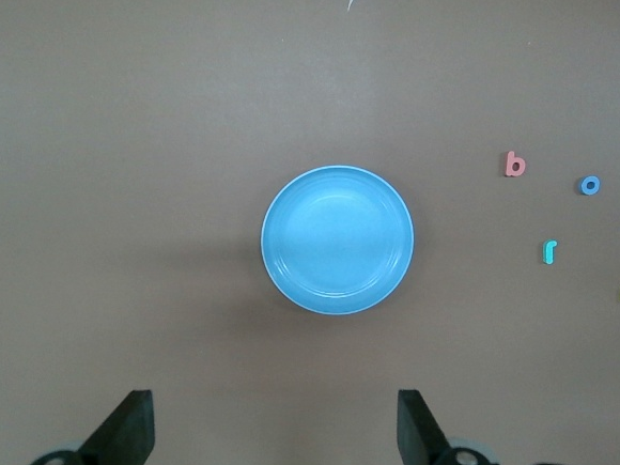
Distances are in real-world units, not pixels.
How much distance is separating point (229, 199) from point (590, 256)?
19.91 inches

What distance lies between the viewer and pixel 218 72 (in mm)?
517

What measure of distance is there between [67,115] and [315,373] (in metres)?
0.478

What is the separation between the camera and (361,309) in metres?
0.550

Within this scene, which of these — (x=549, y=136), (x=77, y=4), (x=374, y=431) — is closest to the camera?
(x=77, y=4)

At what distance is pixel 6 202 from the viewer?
1.750 ft

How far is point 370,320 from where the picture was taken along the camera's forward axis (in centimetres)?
58.4

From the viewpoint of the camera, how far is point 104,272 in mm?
556

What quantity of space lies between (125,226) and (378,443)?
0.485 m

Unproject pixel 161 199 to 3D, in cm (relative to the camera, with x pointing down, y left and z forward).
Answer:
(-4.4, 19.5, 54.1)

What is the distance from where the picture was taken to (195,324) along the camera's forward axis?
0.574m

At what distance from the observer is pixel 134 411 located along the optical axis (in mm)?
131

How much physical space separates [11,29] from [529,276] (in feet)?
2.436

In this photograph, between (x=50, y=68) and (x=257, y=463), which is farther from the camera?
(x=257, y=463)

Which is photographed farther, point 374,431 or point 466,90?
point 374,431

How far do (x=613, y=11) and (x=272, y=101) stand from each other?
0.437 metres

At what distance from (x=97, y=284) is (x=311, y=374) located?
0.324 metres

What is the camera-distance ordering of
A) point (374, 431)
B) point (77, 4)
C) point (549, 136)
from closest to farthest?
point (77, 4)
point (549, 136)
point (374, 431)

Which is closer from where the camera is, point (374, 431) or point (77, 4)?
point (77, 4)

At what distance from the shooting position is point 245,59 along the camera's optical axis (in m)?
0.516

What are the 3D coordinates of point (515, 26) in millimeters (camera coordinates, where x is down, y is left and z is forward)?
(-257, -256, 522)

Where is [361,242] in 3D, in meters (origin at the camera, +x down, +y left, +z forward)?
(0.013, -0.069, 0.555)

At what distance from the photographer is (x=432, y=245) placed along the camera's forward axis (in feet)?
1.864
